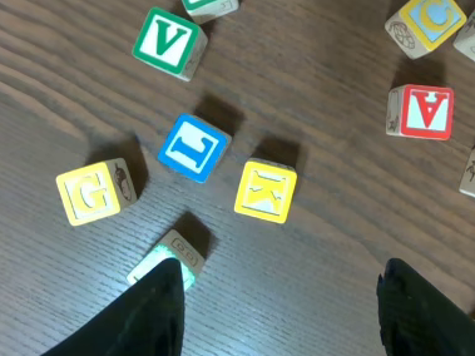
If the yellow block at 268,181 is struck on the side facing toward the blue block at 196,143, which way does it get knocked from the camera's view, left or right?

right

Looking through the wrist camera, on which side of the gripper would you not find the blue block at 196,143: right or left?

right

